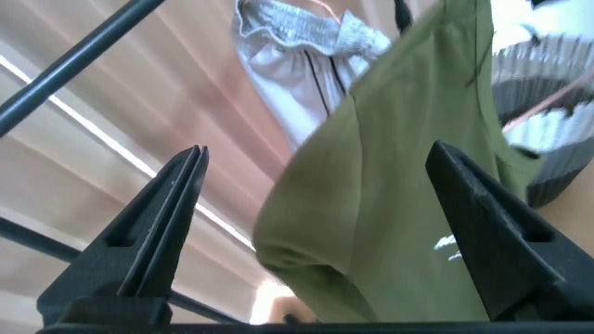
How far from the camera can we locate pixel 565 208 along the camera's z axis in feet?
2.988

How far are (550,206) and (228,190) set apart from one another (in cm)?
100.5

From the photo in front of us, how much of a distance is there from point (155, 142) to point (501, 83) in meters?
1.092

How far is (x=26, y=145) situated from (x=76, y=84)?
0.152m

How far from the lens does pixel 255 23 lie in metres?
0.502

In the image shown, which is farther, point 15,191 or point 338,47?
point 15,191

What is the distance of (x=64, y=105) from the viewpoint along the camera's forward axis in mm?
575

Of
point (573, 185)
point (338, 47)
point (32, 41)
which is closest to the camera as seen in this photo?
point (338, 47)

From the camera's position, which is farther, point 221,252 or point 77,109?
point 221,252

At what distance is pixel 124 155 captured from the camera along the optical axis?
677mm

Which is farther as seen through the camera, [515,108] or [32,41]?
[515,108]

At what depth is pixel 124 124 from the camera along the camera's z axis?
654 mm

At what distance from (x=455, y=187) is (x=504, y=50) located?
105.8 centimetres

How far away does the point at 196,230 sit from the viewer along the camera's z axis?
2.870ft

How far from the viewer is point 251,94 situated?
81.3 centimetres

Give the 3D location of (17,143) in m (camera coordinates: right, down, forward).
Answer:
(-0.523, -0.043, 0.565)

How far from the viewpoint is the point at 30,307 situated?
2.270 feet

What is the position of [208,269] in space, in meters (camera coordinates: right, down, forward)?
(-0.280, 0.342, 0.991)

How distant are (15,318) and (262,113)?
77.1 cm

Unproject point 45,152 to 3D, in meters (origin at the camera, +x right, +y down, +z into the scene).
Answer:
(-0.495, -0.027, 0.597)

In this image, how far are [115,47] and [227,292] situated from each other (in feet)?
2.784

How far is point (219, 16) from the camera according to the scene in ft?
2.225

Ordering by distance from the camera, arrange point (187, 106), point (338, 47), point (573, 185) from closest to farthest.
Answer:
point (338, 47)
point (187, 106)
point (573, 185)
